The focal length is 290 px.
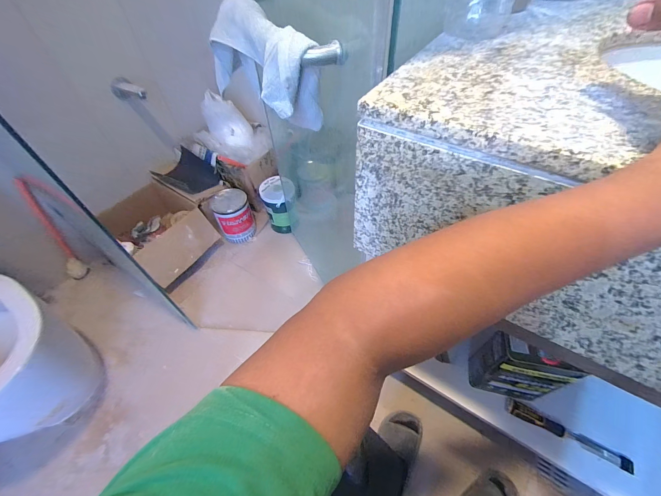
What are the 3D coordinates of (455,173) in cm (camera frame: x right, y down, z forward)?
(13.2, -7.9, 30.9)

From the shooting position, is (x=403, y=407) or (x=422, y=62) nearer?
(x=422, y=62)

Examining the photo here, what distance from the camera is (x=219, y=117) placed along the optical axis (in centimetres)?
128.8

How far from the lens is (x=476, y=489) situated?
29.17 inches

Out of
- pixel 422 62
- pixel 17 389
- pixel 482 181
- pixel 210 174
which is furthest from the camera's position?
pixel 210 174

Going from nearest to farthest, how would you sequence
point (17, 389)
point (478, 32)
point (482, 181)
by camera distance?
point (482, 181) < point (478, 32) < point (17, 389)

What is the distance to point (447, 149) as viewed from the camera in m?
0.30

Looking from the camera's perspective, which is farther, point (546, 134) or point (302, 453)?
point (546, 134)

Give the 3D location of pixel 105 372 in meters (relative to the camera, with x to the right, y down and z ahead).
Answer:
(-0.813, 0.449, 1.057)

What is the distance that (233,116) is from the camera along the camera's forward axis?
1.29 metres

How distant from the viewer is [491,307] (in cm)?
19.6

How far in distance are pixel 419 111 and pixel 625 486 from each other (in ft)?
3.14

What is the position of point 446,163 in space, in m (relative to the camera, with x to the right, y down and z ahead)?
(0.121, -0.089, 0.308)

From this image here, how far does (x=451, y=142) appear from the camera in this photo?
0.951 feet

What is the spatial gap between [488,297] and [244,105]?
4.549 ft

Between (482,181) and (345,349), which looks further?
(482,181)

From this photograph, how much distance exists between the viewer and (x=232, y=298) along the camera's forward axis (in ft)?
4.14

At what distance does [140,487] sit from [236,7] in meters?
0.72

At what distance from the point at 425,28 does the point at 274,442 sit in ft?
1.83

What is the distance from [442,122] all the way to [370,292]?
0.19 metres

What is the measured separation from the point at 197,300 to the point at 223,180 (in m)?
0.55

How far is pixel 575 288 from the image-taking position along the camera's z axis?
12.71 inches

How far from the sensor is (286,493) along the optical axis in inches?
6.02
